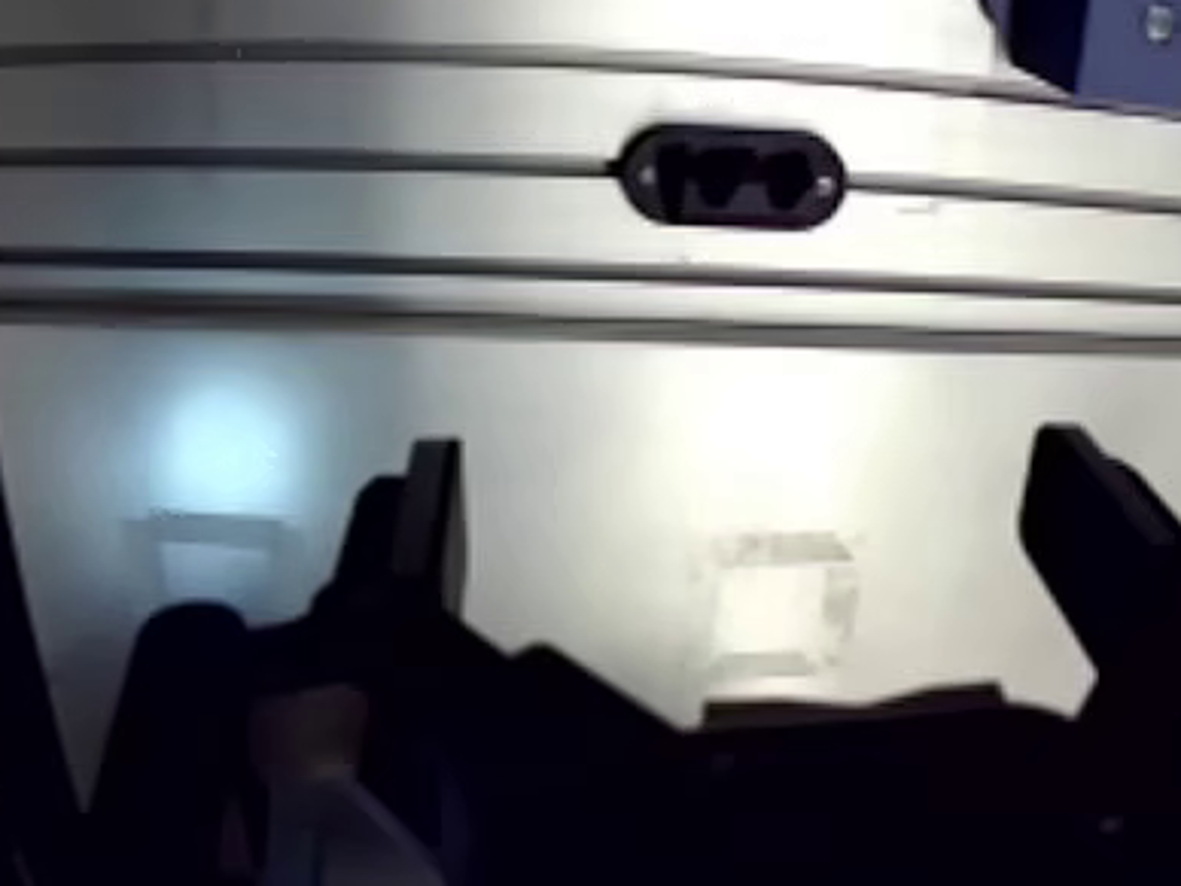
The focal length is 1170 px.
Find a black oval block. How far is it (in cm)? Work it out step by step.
Position in the image: (728, 178)
Opposite edges: (610, 170), (847, 182)
Apparent size = √((847 - 610)² + (182 - 170)²) = 237 px
Real size ≈ 11.0 cm
Depth = focal length × real size / apparent size = 1170 × 11.0 / 237 = 54.3 cm
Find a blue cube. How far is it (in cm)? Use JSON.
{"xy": [1115, 10], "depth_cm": 43.2}
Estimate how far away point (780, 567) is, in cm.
60.1
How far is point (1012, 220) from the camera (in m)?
0.54
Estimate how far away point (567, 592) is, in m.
0.60
